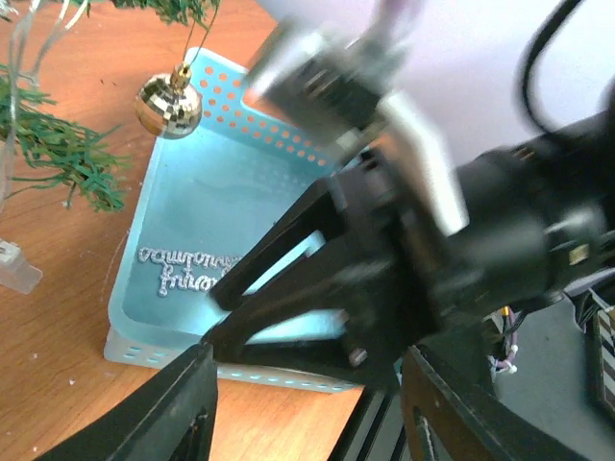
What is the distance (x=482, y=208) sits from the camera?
12.6 cm

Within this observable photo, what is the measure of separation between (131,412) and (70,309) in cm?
23.4

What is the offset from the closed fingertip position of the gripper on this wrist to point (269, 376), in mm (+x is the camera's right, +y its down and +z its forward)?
(-28, 77, 194)

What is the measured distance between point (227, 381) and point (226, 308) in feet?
0.449

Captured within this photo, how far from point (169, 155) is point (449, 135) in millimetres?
529

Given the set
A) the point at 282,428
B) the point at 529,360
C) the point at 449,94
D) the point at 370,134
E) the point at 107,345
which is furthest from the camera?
the point at 449,94

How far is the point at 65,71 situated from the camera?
364 millimetres

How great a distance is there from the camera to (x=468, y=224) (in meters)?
0.125

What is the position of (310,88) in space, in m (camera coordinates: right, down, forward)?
(0.002, -0.036, 0.095)

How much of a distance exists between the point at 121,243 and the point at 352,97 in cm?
26.1

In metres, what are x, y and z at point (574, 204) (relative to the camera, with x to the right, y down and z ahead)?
(0.087, -0.009, 0.120)

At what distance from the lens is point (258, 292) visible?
13.9 cm

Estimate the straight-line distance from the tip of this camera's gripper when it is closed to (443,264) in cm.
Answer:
4.6

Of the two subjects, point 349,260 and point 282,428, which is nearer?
point 349,260

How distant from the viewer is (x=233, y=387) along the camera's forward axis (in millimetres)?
285

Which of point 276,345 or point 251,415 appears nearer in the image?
point 276,345

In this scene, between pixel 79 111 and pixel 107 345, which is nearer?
pixel 107 345

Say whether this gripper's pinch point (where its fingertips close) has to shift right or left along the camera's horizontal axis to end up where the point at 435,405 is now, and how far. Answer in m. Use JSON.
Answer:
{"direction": "right", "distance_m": 0.026}

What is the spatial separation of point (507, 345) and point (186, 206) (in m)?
0.444

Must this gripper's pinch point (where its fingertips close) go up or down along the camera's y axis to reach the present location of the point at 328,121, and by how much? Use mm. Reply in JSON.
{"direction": "up", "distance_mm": 64}

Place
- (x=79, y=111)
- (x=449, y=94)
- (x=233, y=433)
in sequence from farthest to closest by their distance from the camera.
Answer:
(x=449, y=94), (x=79, y=111), (x=233, y=433)

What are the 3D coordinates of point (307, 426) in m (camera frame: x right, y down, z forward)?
(0.002, 0.156, 0.299)

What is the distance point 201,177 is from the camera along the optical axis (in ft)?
1.257

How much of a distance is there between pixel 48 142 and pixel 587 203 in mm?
189

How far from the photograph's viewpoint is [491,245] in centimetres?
12.3

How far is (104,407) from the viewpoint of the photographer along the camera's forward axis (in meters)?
0.235

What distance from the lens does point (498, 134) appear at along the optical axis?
65.5 centimetres
